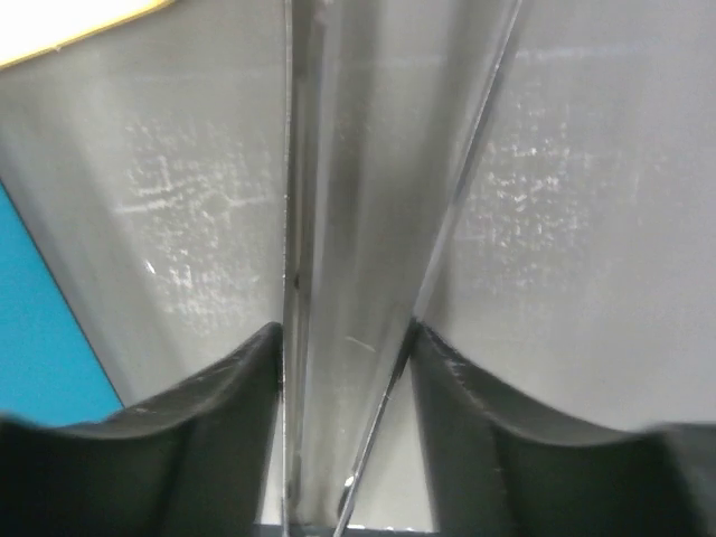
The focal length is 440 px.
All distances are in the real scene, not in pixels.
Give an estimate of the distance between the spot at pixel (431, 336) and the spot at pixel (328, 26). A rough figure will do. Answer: Approx. 9 cm
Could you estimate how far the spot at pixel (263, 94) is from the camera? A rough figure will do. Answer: Approx. 13 cm
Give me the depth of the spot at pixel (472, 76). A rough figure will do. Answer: Approx. 12 cm
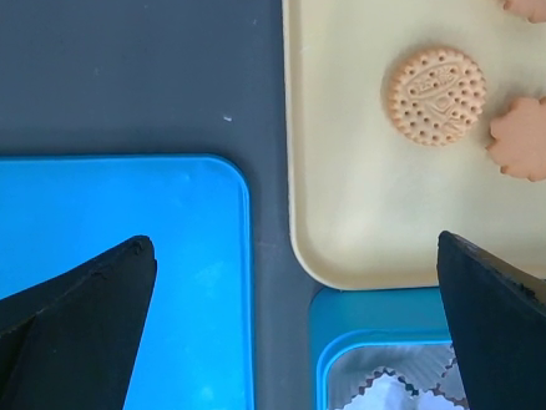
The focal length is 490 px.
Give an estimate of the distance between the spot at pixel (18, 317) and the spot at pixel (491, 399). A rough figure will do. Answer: Approx. 10 cm
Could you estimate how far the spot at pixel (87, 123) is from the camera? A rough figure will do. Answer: Approx. 25 cm
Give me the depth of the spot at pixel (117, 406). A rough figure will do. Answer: Approx. 12 cm
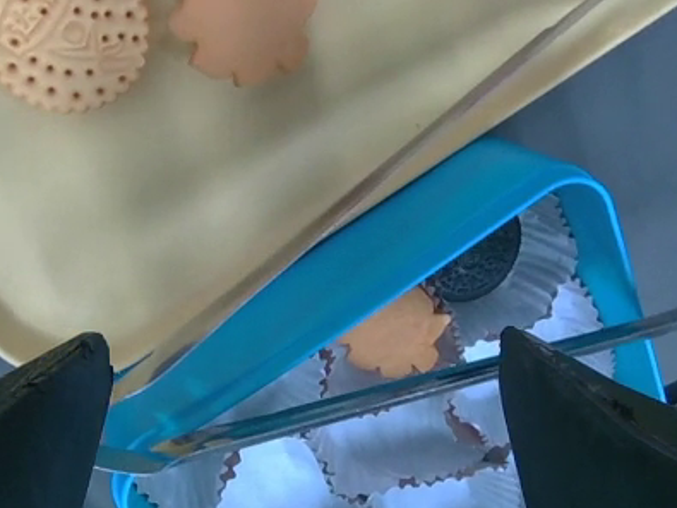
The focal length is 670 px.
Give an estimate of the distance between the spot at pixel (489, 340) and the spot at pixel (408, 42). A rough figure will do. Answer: Approx. 12 cm
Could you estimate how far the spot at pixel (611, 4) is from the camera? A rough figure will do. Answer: Approx. 26 cm
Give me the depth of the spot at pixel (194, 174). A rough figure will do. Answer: Approx. 22 cm
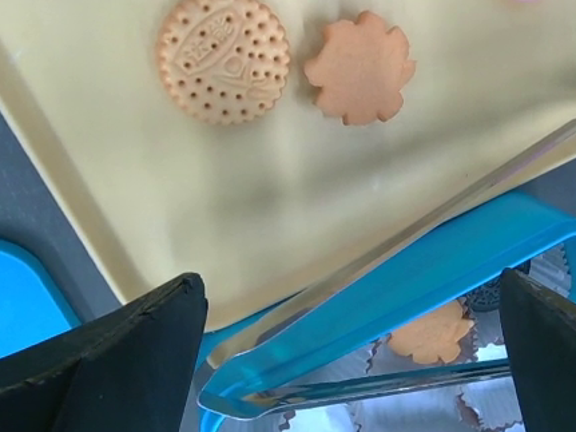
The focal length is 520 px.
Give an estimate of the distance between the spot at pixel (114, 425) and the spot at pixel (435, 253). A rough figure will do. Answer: Approx. 16 cm
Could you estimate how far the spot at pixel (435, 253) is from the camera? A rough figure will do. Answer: Approx. 22 cm
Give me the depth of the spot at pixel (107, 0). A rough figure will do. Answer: Approx. 19 cm
